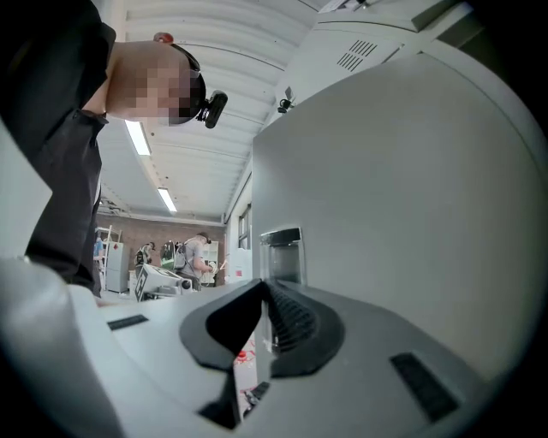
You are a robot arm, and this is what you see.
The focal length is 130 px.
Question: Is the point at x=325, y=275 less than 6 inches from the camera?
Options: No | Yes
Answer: Yes

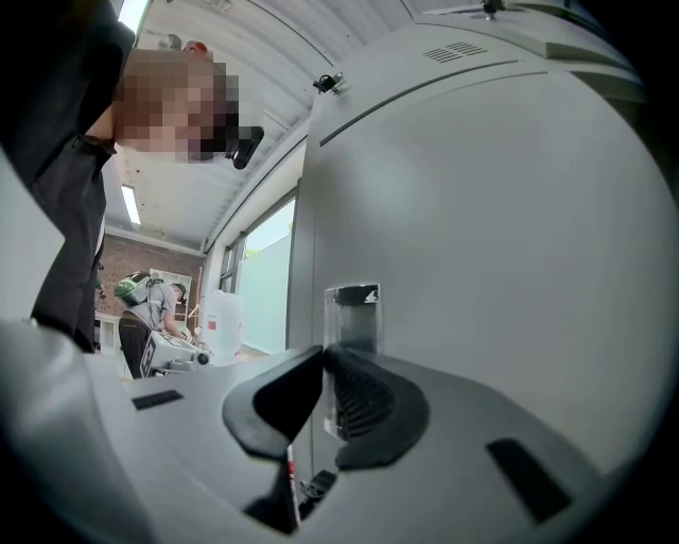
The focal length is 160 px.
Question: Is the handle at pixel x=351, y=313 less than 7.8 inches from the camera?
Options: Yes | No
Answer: Yes

